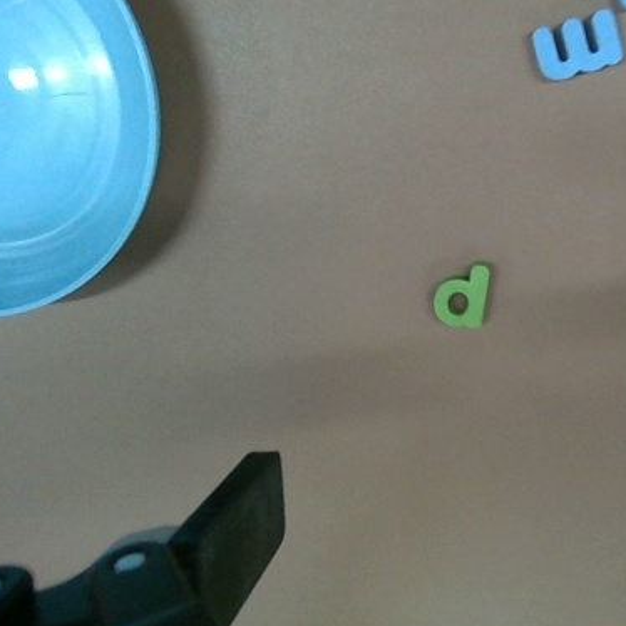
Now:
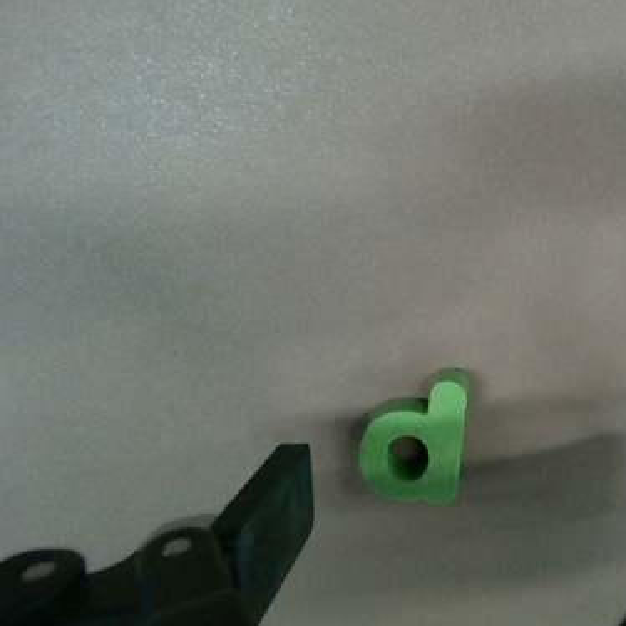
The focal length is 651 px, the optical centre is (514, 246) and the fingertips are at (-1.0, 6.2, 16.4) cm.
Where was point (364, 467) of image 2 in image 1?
[436, 307]
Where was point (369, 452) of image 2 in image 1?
[439, 300]
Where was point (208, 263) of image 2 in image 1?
[358, 205]
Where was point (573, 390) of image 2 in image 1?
[540, 276]
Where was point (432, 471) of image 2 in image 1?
[470, 310]
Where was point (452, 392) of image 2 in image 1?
[482, 271]
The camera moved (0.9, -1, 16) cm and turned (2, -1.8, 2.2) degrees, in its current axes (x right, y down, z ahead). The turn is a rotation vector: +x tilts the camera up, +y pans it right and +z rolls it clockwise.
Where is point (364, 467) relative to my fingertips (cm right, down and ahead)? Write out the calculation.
Match in image 1: (436, 307)
Lens distortion: small
Corrected for the turn = (436, 307) rotated by (-2, 1.8, -2.2) degrees = (459, 332)
Shift in y = 332 - 467 = -135 px
Pixels from centre = 332 - 246 = 86 px
Depth = (focal length × move down - pixels from centre × move ahead) / shift = (651 × (-1) - 86 × 16) / (-135) = (-651 - 1376) / (-135) = -2027 / (-135) = 15.0 cm
Right of the camera = (x - centre x) × depth / focal length = (364 - 514) × 15.0 / 651 = -3.5 cm
Down from the camera = (y - centre y) × depth / focal length = (467 - 246) × 15.0 / 651 = 5.1 cm
Offset = (right, down, depth) - fingertips = (-3.5, 5.1, 15.0) - (-1.0, 6.2, 16.4) = (-2.5, -1.1, -1.4) cm
Is that point where the fingertips would close? maybe
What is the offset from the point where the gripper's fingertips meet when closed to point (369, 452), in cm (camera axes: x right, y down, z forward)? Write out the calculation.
Match in image 1: (439, 300)
Lens distortion: small
Corrected for the turn = (439, 300) rotated by (-2, 1.8, -2.2) degrees = (462, 325)
Shift in y = 325 - 452 = -127 px
Pixels from centre = 325 - 246 = 79 px
Depth = (focal length × move down - pixels from centre × move ahead) / shift = (651 × (-1) - 79 × 16) / (-127) = (-651 - 1264) / (-127) = -1915 / (-127) = 15.1 cm
Right of the camera = (x - centre x) × depth / focal length = (369 - 514) × 15.1 / 651 = -3.4 cm
Down from the camera = (y - centre y) × depth / focal length = (452 - 246) × 15.1 / 651 = 4.8 cm
Offset = (right, down, depth) - fingertips = (-3.4, 4.8, 15.1) - (-1.0, 6.2, 16.4) = (-2.4, -1.4, -1.3) cm
Is that point where the fingertips would close? maybe
